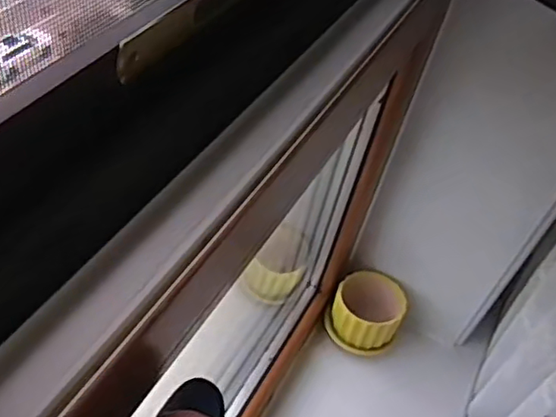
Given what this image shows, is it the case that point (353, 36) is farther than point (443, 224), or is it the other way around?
point (443, 224)

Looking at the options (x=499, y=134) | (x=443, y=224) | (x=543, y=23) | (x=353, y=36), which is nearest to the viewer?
(x=353, y=36)

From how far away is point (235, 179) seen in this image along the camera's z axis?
284 millimetres

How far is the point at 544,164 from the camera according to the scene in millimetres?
651

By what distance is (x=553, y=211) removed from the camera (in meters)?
0.67

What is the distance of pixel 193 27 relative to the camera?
0.29 m

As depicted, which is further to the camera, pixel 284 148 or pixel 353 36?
pixel 353 36

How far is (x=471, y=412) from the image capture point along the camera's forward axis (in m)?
0.76

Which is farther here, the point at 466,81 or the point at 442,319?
the point at 442,319

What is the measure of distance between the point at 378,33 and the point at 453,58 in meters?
0.32

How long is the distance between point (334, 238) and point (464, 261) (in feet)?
0.57

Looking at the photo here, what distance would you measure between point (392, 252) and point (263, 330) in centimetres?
20.9

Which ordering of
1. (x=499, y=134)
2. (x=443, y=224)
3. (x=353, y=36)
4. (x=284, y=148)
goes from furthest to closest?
(x=443, y=224)
(x=499, y=134)
(x=353, y=36)
(x=284, y=148)

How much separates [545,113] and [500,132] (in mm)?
60

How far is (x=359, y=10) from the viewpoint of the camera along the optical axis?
1.342ft

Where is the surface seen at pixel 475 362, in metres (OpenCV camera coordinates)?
(0.247, 0.196, 0.808)

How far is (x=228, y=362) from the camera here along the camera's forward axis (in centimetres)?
73.1

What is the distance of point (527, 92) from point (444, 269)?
266 mm

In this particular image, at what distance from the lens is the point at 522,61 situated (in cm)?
61.1

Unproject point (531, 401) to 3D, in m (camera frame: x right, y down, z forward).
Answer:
(0.256, 0.198, 0.661)

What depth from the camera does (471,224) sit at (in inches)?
29.85

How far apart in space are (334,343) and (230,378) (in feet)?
0.52

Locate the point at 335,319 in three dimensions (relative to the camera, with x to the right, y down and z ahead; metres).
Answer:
(0.071, 0.145, 0.795)
